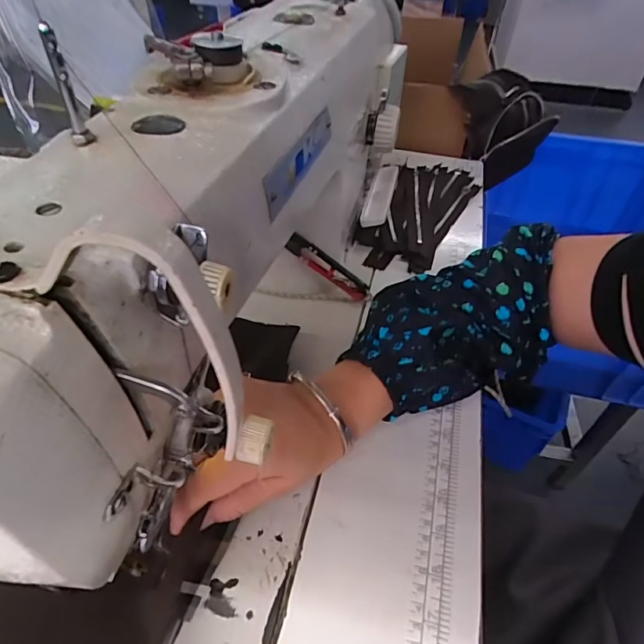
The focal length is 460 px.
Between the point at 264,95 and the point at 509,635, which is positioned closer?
the point at 264,95

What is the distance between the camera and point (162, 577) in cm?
26.6

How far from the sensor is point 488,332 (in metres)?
0.344

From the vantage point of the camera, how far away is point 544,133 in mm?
652

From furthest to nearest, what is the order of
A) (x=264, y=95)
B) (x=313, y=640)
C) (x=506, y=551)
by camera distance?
(x=506, y=551)
(x=313, y=640)
(x=264, y=95)

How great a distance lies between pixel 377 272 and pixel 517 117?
36.8cm

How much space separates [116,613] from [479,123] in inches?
26.12

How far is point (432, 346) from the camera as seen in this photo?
1.050 ft

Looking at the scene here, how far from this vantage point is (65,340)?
0.404 ft

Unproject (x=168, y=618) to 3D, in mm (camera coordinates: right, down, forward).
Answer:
(-86, 165, 257)

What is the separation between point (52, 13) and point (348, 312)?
1.402ft

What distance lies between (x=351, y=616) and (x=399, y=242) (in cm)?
35.2

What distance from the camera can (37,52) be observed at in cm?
46.1

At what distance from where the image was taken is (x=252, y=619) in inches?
10.33

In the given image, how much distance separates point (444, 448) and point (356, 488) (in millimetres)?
74

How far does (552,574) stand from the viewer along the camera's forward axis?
423 millimetres

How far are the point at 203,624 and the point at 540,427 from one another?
75.2 centimetres

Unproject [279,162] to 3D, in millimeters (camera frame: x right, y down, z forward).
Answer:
(-21, -80, 230)

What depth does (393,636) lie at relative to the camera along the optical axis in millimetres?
260

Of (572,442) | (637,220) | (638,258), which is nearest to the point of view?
(638,258)

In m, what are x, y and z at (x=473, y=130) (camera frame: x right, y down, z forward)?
(0.212, -0.268, 0.648)

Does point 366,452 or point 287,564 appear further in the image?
point 366,452

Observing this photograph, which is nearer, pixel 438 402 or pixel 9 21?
pixel 438 402
